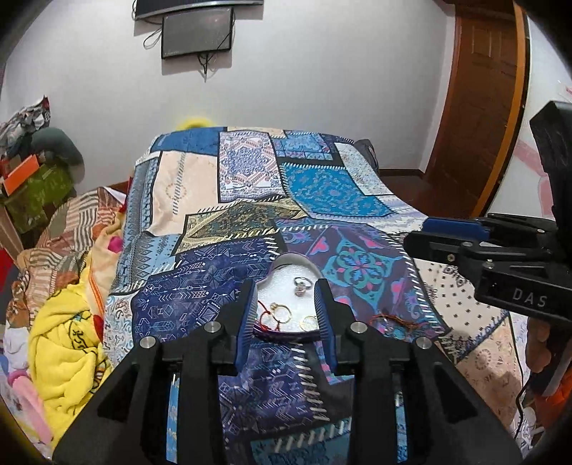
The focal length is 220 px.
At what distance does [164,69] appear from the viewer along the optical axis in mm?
857

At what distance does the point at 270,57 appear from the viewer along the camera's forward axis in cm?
100.9

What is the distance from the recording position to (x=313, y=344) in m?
0.213

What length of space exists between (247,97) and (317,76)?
18.72 inches

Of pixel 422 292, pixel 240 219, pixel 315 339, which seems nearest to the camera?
pixel 315 339

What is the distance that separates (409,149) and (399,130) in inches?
11.31

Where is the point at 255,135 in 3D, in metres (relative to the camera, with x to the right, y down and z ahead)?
(-0.103, -0.316, 0.678)

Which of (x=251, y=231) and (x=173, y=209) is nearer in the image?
(x=251, y=231)

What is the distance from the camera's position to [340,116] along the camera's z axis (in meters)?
1.397

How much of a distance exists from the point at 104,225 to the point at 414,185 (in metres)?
2.330

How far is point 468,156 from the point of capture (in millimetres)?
1314

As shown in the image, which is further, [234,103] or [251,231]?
[234,103]

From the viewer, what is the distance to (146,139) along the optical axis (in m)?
1.088

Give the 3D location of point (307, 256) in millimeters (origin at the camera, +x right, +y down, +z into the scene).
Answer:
(27, 34, 288)

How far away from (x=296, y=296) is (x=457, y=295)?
0.841ft

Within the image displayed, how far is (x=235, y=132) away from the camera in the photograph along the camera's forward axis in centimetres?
67.2

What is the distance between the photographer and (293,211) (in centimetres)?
40.9
